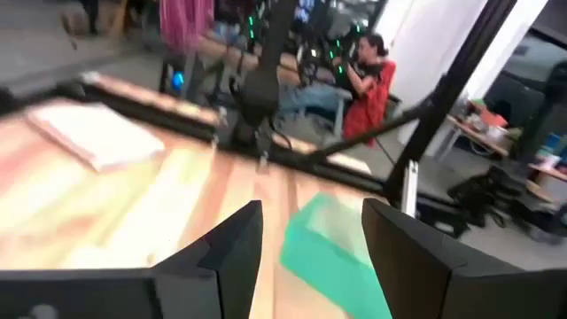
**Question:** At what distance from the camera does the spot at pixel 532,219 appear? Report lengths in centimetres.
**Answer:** 328.5 centimetres.

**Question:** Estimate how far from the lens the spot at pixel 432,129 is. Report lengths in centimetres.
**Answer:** Maybe 60.7 centimetres.

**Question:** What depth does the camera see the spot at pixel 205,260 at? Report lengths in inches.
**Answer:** It's roughly 2.4 inches from the lens.

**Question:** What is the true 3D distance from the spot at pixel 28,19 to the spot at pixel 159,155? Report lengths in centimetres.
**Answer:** That's roughly 476.0 centimetres.

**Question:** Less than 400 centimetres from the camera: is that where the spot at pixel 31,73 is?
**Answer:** yes

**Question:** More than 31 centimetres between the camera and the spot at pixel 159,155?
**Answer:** yes

